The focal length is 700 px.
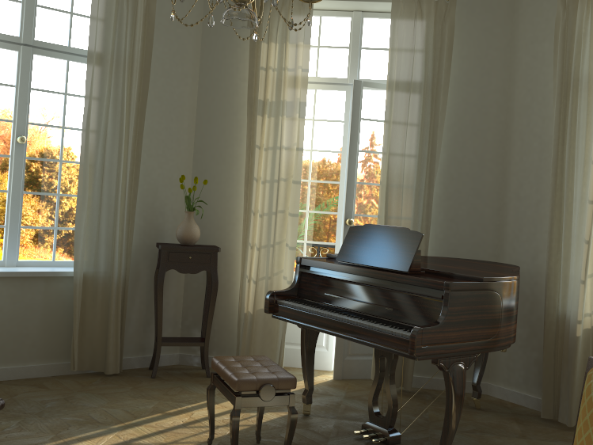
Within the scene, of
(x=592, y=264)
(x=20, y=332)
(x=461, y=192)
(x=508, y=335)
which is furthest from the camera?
(x=461, y=192)

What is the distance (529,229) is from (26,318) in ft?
13.7

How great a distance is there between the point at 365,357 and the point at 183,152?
2497 mm

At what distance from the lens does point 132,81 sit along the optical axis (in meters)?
5.93

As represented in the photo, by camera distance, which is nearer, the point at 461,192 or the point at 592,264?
the point at 592,264

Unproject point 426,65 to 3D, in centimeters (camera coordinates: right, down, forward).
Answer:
(112, -136, 599)

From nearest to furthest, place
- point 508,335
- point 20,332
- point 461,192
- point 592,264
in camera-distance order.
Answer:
1. point 508,335
2. point 592,264
3. point 20,332
4. point 461,192

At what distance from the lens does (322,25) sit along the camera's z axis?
21.7 ft

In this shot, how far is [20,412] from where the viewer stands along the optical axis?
489 cm

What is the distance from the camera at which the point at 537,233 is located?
5.75 meters

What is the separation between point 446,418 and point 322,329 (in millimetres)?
957

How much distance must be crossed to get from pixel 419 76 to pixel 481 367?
249cm

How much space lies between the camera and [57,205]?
614 cm

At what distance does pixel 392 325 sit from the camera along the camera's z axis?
4.22 meters

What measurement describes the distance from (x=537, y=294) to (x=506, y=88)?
71.1 inches

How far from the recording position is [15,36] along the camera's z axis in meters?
5.85

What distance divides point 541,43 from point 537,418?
3060 millimetres

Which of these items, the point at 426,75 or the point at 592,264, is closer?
the point at 592,264

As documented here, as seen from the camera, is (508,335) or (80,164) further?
(80,164)

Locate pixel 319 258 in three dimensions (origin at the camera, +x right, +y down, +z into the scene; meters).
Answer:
(0.17, 0.26, 5.18)

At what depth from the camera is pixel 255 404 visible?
3.95m

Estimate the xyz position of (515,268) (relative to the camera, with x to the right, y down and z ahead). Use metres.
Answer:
(1.60, 0.33, 5.08)

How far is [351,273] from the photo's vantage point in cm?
465
